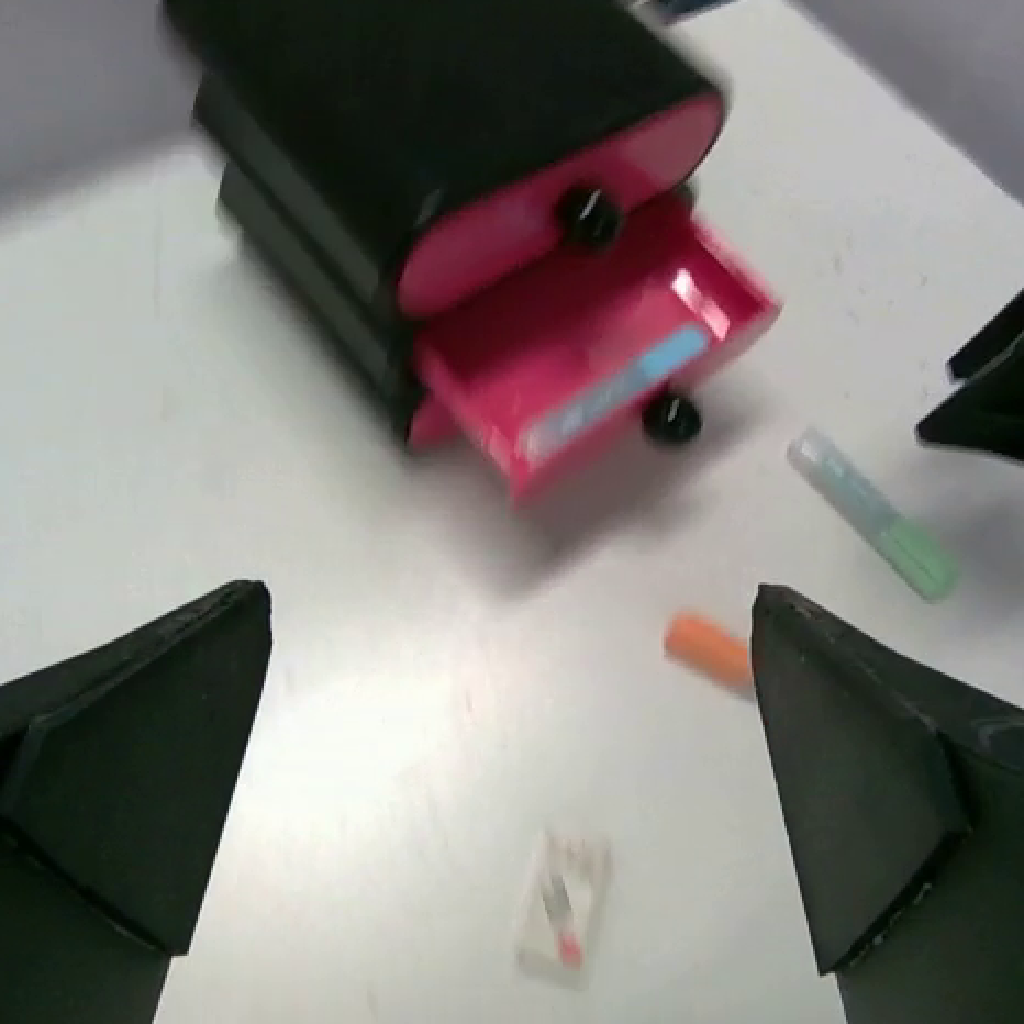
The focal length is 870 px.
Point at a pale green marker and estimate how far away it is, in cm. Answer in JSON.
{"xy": [917, 557], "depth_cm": 48.8}
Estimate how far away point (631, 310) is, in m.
0.455
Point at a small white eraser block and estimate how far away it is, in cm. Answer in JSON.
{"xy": [565, 897], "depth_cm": 39.7}
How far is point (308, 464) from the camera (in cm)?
48.3
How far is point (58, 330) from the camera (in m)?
0.505
